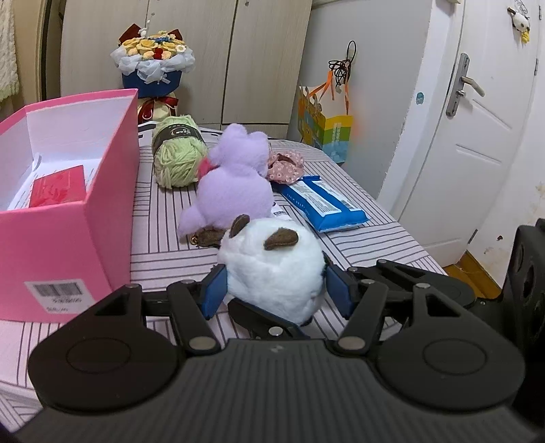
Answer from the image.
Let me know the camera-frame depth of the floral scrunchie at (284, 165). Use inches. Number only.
13.7
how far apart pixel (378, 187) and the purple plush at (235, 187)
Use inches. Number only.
25.0
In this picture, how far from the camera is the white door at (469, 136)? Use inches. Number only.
27.9
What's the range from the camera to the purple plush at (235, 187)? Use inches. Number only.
8.7
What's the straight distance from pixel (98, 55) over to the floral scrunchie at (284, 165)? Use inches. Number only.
35.5
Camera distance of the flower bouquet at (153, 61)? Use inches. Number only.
22.4
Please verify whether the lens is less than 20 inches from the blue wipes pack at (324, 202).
yes
